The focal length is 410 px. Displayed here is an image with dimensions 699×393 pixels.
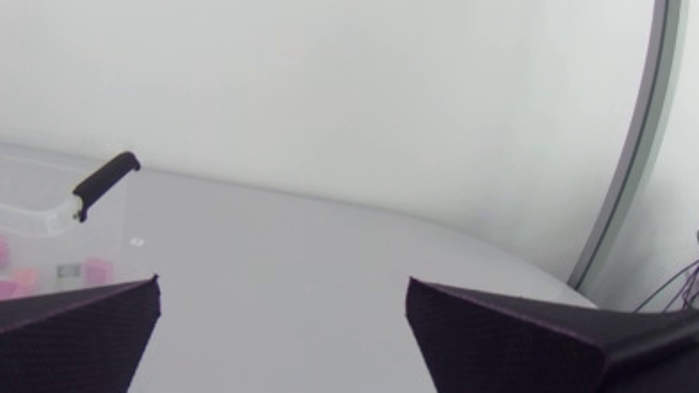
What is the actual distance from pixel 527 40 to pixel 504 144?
224 mm

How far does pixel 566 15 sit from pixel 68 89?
3.467ft

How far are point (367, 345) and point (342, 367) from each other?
4.9 cm

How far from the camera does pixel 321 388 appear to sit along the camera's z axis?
37.4 centimetres

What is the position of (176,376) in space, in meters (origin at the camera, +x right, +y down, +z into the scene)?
(-0.160, 0.176, 0.337)

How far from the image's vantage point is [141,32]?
648 mm

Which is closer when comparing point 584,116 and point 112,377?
point 112,377

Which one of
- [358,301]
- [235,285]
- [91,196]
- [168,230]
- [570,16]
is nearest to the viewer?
[91,196]

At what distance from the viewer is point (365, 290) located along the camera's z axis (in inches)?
21.62

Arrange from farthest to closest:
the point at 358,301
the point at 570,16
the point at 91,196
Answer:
the point at 570,16
the point at 358,301
the point at 91,196

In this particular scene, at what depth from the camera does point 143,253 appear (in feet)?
1.634

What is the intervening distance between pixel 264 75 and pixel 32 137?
1.831 ft

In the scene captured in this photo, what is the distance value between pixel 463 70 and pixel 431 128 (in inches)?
5.22

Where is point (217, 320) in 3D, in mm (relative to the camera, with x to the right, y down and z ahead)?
(-145, 142, 425)

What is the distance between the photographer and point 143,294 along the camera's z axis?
0.087 meters

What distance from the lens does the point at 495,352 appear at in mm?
69

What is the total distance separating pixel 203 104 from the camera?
2.358 ft

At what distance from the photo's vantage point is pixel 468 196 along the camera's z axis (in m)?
0.845

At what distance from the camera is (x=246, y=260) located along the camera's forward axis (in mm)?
548

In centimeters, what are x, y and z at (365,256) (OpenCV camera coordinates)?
(2.6, 9.5, 63.4)

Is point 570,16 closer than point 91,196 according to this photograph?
No

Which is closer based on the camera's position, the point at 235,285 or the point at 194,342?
the point at 194,342

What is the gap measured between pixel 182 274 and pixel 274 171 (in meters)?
0.345
